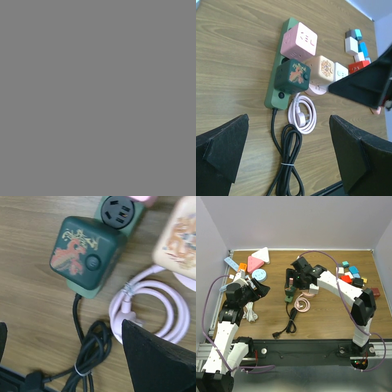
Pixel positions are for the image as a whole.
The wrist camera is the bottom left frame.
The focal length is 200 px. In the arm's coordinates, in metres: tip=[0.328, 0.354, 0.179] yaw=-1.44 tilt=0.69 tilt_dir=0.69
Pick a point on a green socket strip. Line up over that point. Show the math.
Green socket strip: at (122, 208)
Going straight down, the gripper lands at: (108, 284)
Gap right in the image ≈ 0.019 m
Gap up in the image ≈ 0.092 m
Image right, in the arm's axes = (cos(yaw), sin(yaw)) = (cos(-1.44), sin(-1.44)) = (0.130, -0.991)
Image up, in the arm's axes = (-sin(yaw), cos(yaw)) = (0.991, 0.130)
Move = gap right × image right + gap up × image up = 0.019 × (0.130, -0.991) + 0.092 × (0.991, 0.130) = (0.094, -0.007) m
Goal = tip + move = (0.328, 0.354) + (0.094, -0.007) = (0.422, 0.347) m
Length of the move = √(0.094² + (-0.007)²) = 0.094 m
Lined up to begin with (within 0.02 m)? 0.094 ≥ 0.02, so no
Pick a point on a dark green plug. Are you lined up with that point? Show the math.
Dark green plug: at (82, 258)
Going straight down, the gripper lands at: (108, 284)
Gap right in the image ≈ -0.005 m
Gap up in the image ≈ 0.044 m
Image right, in the arm's axes = (cos(yaw), sin(yaw)) = (cos(-1.44), sin(-1.44)) = (0.130, -0.991)
Image up, in the arm's axes = (-sin(yaw), cos(yaw)) = (0.991, 0.130)
Move = gap right × image right + gap up × image up = -0.005 × (0.130, -0.991) + 0.044 × (0.991, 0.130) = (0.043, 0.011) m
Goal = tip + move = (0.328, 0.354) + (0.043, 0.011) = (0.371, 0.365) m
Length of the move = √(0.043² + 0.011²) = 0.044 m
Lined up (within 0.02 m)? 0.044 ≥ 0.02, so no
